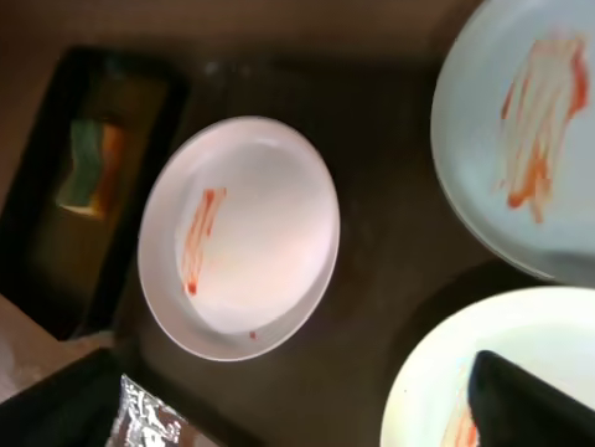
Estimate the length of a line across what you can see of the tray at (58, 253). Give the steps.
Actual size: about 28.4 cm
Edges: (37, 320), (130, 54)
Size in pixels = sqrt((130 - 37)^2 + (320 - 54)^2) = 282 px
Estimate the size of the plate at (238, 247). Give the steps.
Actual size: about 19.0 cm
Edges: (212, 359), (266, 119)
Size in pixels = sqrt((266 - 212)^2 + (359 - 119)^2) = 246 px
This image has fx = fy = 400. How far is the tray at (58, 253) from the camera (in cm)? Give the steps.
Depth = focal length * actual size / size in pixels = 400 * 28.4 / 282 = 40.3 cm
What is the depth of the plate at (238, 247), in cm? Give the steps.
Depth = focal length * actual size / size in pixels = 400 * 19.0 / 246 = 30.9 cm
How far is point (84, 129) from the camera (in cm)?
41.4
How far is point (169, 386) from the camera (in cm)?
33.8
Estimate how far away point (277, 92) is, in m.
0.346
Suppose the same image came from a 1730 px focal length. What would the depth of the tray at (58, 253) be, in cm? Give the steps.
Depth = focal length * actual size / size in pixels = 1730 * 28.4 / 282 = 174.2 cm
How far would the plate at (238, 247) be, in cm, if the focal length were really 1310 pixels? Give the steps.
Depth = focal length * actual size / size in pixels = 1310 * 19.0 / 246 = 101.2 cm
